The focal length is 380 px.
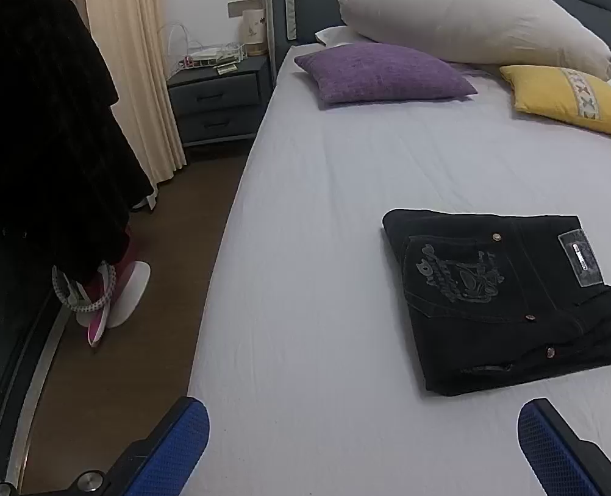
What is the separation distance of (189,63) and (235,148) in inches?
21.24

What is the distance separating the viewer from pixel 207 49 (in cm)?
171.2

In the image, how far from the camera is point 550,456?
0.07 m

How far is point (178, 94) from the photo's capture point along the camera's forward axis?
161.8 cm

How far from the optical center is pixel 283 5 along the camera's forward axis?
146.0 cm

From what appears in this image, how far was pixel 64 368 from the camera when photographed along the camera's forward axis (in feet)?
3.42

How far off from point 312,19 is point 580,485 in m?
1.79

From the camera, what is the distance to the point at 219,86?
1.58m

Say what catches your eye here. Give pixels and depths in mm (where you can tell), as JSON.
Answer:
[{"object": "nightstand", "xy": [219, 99], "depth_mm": 1632}, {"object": "yellow cushion", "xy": [579, 99]}, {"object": "large beige pillow", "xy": [472, 17]}, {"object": "purple cushion", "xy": [381, 75]}]

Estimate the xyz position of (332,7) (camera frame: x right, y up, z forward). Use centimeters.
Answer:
(6.8, 107.7, 142.3)

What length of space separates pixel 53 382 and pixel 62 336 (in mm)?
194

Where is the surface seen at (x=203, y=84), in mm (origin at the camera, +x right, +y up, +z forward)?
(-486, 757, 1580)

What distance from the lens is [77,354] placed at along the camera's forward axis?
3.555 ft

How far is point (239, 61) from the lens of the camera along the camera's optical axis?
1646 mm
